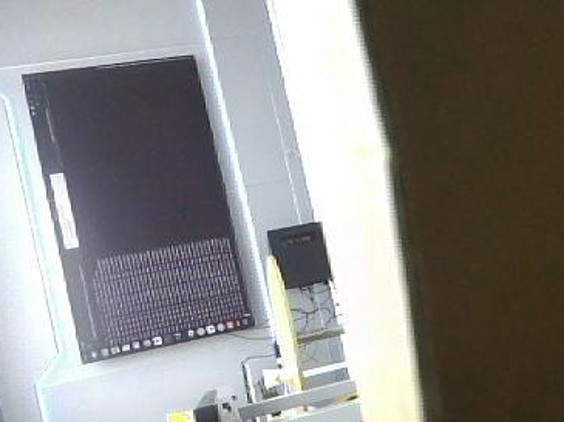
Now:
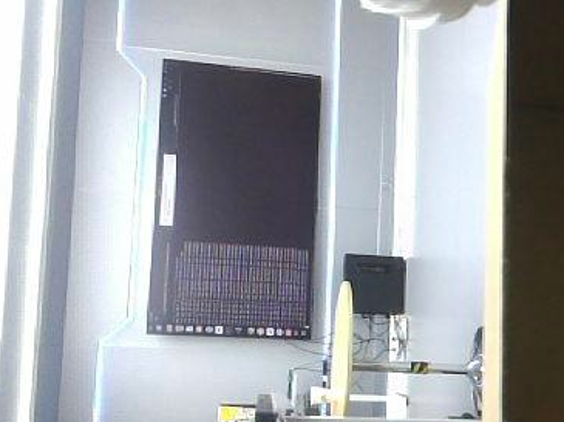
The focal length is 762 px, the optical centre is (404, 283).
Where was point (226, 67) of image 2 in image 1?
[90, 68]
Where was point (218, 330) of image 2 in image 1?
[157, 341]
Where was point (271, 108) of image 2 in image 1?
[150, 100]
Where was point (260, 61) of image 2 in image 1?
[125, 53]
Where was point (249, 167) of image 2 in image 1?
[144, 167]
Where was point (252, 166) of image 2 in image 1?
[147, 165]
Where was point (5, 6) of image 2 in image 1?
out of view
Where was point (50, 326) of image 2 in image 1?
out of view
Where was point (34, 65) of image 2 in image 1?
out of view
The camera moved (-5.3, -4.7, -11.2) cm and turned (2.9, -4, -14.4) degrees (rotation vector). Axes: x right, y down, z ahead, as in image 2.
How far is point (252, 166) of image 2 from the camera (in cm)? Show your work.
Same point in image 1: (147, 165)
Lens distortion: small
Without the rotation = (147, 165) rotated by (-2.9, 4, 14.4) degrees = (238, 154)
Parallax in x = 238 - 252 = -14 px
Pixels from centre = 238 - 404 = -166 px
Depth = (focal length · move right - pixels from centre · move ahead) / parallax = (762 · (-5.3) - (-166) · (-11.2)) / (-14) = (-4038.6 - 1859.2) / (-14) = -5897.8 / (-14) = 421.3 cm
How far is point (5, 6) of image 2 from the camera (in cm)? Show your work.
Same point in image 1: out of view, so can't triangulate
Depth by eye ≈ 367.0 cm
